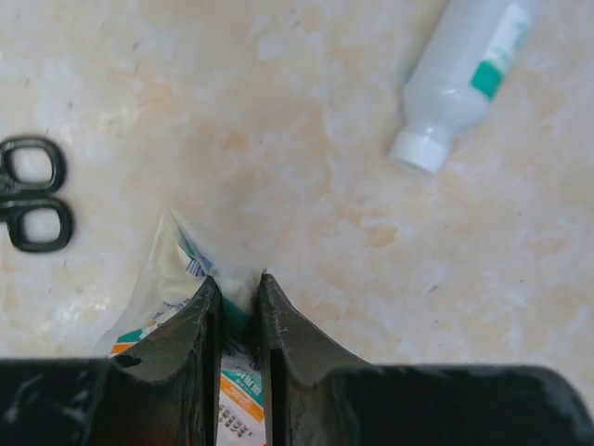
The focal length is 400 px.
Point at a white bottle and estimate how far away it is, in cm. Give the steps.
Location: (483, 28)
Edges: (421, 56), (495, 93)
Span in the image = √((495 − 421)² + (93 − 56)²) = 83 px
True span ≈ 4.3 cm
Distance from the camera = focal length × true span ÷ span in the image = 400 × 4.3 ÷ 83 = 20.7 cm
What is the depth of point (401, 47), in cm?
23.5
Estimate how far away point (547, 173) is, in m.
0.27
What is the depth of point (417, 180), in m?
0.26
